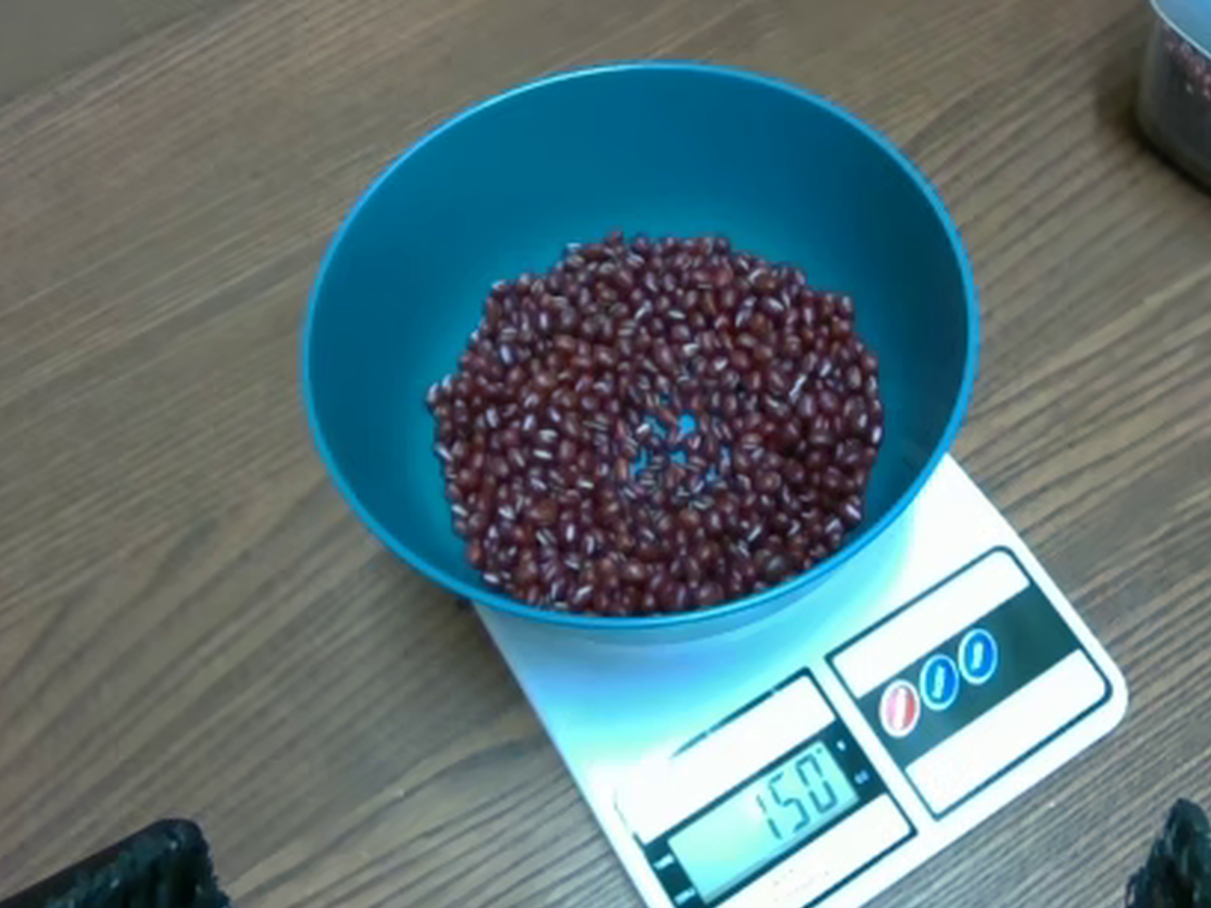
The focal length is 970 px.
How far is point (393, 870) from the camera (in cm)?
28.3
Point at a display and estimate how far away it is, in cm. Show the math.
Position in the image: (796, 799)
Edges: (685, 873), (841, 769)
Size in the image = √((841 - 685)² + (873 - 769)²) = 187 px
True size ≈ 5.2 cm
Depth = focal length · true size / size in the image = 970 · 5.2 / 187 = 27.0 cm
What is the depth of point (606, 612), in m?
0.265
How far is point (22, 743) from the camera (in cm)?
30.3
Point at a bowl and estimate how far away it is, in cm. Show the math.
Position in the image: (660, 149)
Edges: (580, 627), (700, 67)
Size in the image = √((700 - 580)² + (627 - 67)²) = 573 px
True size ≈ 16.1 cm
Depth = focal length · true size / size in the image = 970 · 16.1 / 573 = 27.3 cm
